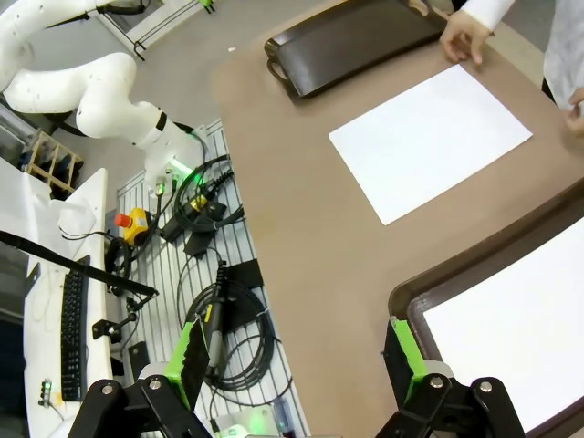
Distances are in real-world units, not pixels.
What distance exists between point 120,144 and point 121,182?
1.850 feet

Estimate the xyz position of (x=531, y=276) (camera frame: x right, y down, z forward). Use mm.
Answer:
(311, 64, 350)

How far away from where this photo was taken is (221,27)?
2910 millimetres

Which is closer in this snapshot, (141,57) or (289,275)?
(289,275)

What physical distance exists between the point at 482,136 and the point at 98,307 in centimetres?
99.2

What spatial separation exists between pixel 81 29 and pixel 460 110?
14.840 ft

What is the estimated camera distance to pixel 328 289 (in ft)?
1.56

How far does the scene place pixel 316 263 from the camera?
0.50 meters

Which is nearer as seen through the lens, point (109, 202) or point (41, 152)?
point (109, 202)

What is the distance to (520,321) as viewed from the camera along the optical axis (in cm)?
33.6

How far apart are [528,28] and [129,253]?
2.42 meters

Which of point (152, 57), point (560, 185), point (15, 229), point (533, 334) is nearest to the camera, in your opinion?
point (533, 334)

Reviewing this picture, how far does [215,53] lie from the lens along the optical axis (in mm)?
2678

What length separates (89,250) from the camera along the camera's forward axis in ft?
3.01

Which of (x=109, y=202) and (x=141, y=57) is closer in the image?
(x=109, y=202)

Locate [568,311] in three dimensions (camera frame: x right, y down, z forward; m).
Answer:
(0.353, 0.108, 0.308)

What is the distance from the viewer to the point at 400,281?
43.5 centimetres

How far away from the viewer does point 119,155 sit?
270.8cm

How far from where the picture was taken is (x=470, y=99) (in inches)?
19.40

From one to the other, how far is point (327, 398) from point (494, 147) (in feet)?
1.48

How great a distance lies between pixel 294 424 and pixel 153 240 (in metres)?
0.63

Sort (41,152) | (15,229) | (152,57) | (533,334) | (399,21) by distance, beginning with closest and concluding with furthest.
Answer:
(533,334), (399,21), (15,229), (41,152), (152,57)

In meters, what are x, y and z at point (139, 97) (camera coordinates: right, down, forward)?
(-1.629, -1.371, 3.028)
